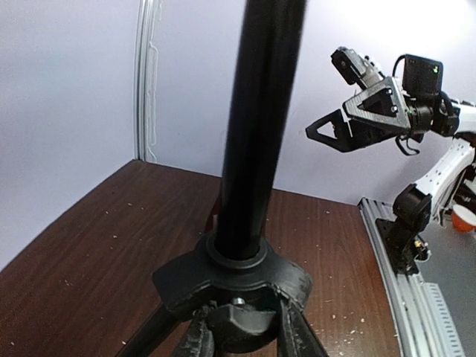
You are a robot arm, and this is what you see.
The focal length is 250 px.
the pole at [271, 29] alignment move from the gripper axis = Right 0.6 centimeters, then up 10.0 centimeters
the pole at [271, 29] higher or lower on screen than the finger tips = Higher
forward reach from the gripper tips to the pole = 0.6 centimeters
